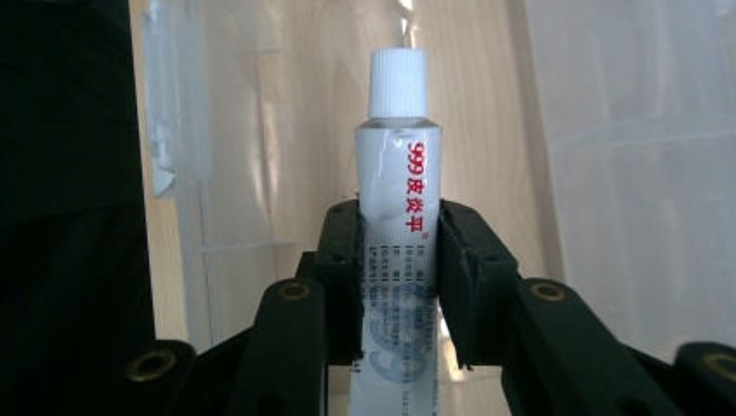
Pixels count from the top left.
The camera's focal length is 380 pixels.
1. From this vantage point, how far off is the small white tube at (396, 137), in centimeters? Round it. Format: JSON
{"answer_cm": 9}
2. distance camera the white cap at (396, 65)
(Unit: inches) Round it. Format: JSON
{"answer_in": 4}
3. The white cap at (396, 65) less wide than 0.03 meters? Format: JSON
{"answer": true}
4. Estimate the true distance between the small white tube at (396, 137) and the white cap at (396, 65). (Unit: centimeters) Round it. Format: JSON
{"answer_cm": 2}
